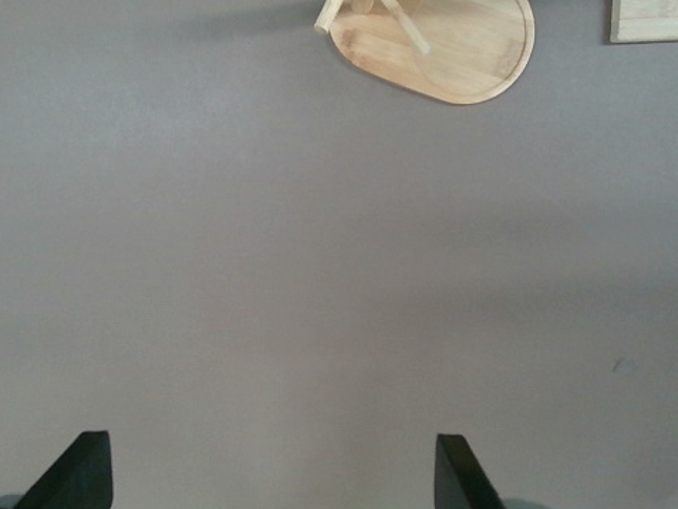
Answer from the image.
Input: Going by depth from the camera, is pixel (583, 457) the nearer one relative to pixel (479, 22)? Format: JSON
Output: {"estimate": false}
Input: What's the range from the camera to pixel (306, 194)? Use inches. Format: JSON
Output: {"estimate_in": 24.4}
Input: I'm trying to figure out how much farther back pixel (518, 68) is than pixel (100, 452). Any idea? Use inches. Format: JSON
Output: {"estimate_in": 17.7}
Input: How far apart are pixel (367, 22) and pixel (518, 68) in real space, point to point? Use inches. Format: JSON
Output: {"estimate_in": 6.5}
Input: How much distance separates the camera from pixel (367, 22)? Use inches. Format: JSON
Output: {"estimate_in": 22.7}
